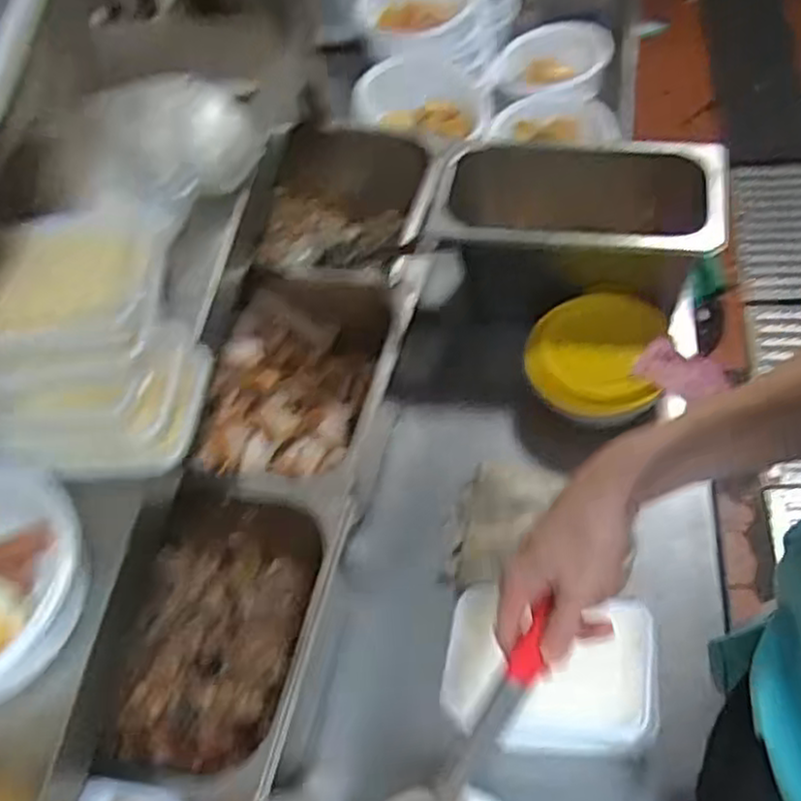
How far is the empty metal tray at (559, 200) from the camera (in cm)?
85.1
